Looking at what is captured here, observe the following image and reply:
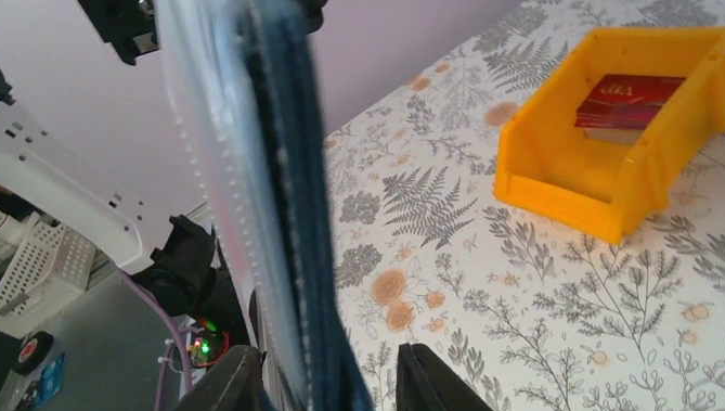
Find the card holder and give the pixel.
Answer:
(287, 178)

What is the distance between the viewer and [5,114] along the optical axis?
376 mm

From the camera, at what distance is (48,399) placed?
2.237 ft

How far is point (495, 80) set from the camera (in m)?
0.618

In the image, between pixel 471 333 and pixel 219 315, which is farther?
pixel 219 315

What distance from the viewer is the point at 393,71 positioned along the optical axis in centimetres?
76.2

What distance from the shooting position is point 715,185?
14.93 inches

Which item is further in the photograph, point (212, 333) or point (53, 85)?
point (53, 85)

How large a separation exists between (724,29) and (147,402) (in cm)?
68.4

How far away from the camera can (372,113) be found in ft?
2.408

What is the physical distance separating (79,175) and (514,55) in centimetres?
54.2

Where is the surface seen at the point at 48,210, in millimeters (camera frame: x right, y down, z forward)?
(-294, 5, 411)

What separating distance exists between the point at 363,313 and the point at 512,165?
8.06 inches

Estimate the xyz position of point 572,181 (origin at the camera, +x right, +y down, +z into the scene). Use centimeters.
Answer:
(19.5, -2.2, 44.9)

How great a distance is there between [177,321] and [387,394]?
354 millimetres

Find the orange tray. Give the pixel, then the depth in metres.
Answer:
(601, 172), 0.438 metres

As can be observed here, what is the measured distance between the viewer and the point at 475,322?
0.408m

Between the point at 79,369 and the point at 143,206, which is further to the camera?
the point at 79,369

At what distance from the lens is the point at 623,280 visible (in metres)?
0.368
